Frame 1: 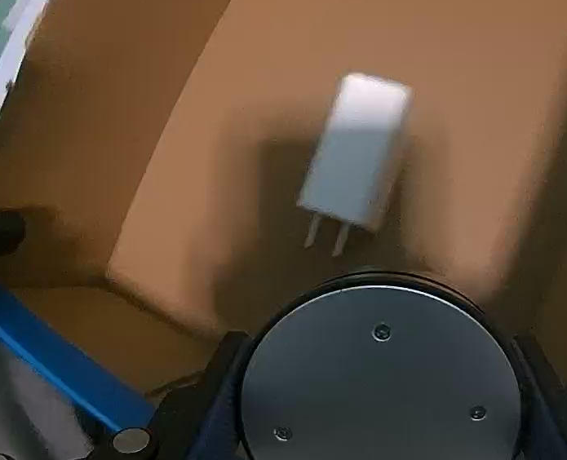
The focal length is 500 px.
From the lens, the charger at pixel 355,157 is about 0.195 m away.
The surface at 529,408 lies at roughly 0.090 m from the camera.
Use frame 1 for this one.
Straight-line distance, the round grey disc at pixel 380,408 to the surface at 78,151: 0.187 m.
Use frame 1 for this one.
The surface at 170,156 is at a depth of 0.275 m.
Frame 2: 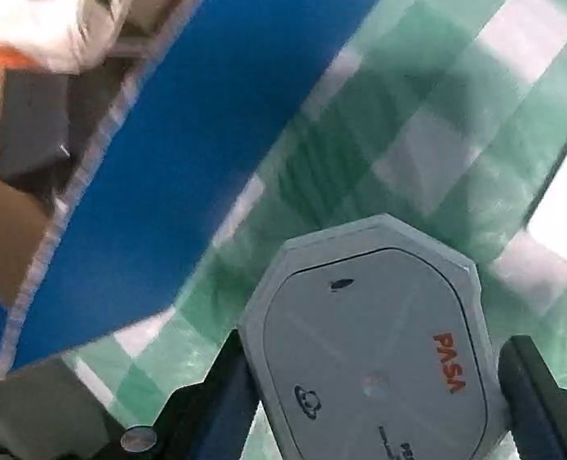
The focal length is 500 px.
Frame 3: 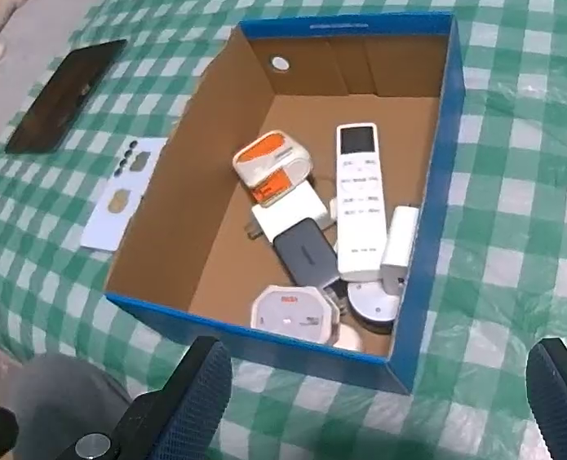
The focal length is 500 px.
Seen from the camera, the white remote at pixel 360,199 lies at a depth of 0.423 m.
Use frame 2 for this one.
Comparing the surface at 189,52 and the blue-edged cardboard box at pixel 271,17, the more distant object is the blue-edged cardboard box at pixel 271,17.
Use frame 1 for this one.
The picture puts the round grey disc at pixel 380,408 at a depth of 0.096 m.
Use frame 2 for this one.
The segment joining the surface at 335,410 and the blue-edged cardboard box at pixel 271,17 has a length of 0.103 m.
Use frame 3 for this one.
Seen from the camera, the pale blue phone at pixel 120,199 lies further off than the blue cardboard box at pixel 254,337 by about 0.264 m.
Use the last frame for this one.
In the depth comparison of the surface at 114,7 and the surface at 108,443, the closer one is the surface at 108,443.
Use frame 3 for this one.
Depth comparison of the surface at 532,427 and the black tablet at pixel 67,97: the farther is the black tablet at pixel 67,97.
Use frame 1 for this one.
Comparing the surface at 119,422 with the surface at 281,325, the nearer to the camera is the surface at 281,325.
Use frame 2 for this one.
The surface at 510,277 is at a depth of 0.175 m.
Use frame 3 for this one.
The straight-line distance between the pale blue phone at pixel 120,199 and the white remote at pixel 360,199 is 0.306 m.
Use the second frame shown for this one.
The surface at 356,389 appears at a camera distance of 0.101 m.
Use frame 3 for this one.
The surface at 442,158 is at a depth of 0.362 m.
